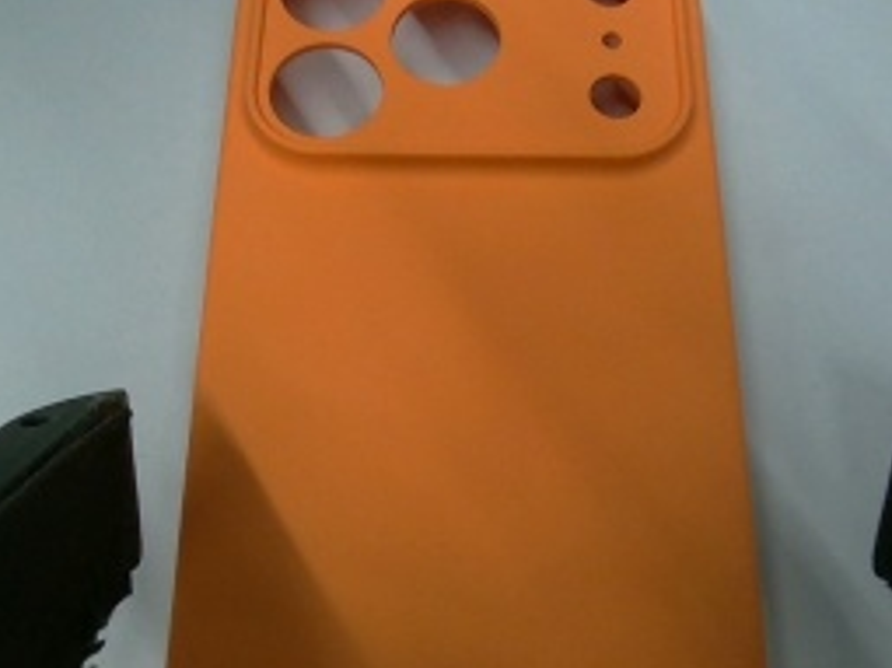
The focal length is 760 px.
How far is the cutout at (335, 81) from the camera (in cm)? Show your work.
Physical size ≈ 1.6 cm
Endpoints: (291, 126), (361, 56)
Size in pixels = sqrt((361 - 291)^2 + (126 - 56)^2) = 99 px
Depth = focal length * physical size / size in pixels = 760 * 1.6 / 99 = 12.3 cm
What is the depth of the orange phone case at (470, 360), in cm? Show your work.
Physical size ≈ 7.3 cm
Endpoints: (201, 360), (736, 360)
Size in pixels = 736 - 201 = 535 px
Depth = focal length * physical size / size in pixels = 760 * 7.3 / 535 = 10.4 cm
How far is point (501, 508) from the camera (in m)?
0.098
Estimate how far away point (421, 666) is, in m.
0.093
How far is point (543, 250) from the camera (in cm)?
10.8
